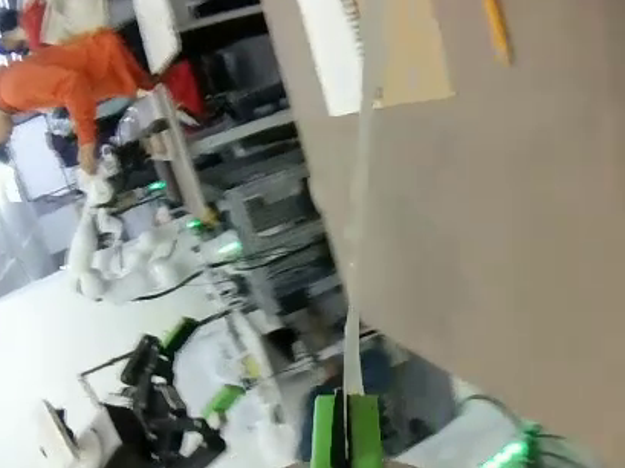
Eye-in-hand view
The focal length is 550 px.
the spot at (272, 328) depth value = 2.86 meters.
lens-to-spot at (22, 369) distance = 3.29 meters.
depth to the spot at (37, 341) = 3.35 meters.
